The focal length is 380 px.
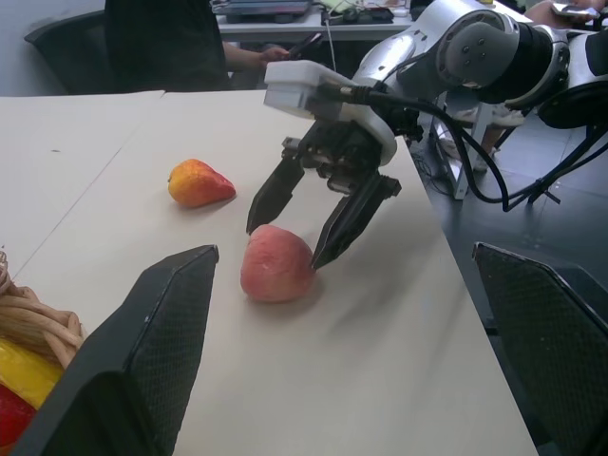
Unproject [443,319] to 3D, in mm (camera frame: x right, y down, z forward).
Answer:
(112, 72, 292)

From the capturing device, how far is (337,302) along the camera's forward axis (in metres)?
0.307

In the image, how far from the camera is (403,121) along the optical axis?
0.287 m

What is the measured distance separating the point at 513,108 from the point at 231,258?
0.276 meters

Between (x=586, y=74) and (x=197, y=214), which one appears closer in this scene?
(x=586, y=74)

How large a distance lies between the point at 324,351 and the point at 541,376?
0.690 ft

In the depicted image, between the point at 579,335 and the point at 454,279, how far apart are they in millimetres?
275

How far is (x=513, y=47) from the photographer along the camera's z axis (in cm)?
26.2

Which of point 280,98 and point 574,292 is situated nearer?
point 574,292

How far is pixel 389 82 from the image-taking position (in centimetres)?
28.3

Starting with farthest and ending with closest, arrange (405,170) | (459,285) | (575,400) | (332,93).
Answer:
1. (405,170)
2. (459,285)
3. (332,93)
4. (575,400)

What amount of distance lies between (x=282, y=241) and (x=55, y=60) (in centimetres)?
101.5

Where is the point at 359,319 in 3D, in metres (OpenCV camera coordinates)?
(0.046, 0.072, 0.293)

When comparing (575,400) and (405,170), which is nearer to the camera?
(575,400)

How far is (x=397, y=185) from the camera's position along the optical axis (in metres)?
0.281

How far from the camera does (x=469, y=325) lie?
0.287m

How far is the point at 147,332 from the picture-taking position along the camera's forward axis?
61 mm

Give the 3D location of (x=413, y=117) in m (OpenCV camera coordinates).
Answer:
(0.088, -0.087, 0.291)

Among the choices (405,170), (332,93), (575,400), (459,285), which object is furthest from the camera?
(405,170)

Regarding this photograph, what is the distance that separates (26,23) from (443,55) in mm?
1039

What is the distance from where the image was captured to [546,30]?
0.273 metres

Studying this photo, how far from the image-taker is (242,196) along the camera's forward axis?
43.8cm

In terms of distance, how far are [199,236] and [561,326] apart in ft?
1.156
